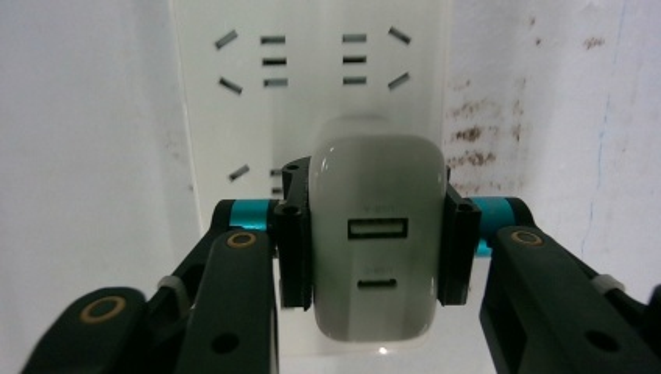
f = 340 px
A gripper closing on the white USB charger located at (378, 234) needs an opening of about 3.2 cm.
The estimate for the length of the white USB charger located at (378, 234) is 6.6 cm.
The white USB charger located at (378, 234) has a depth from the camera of 8.3 cm.
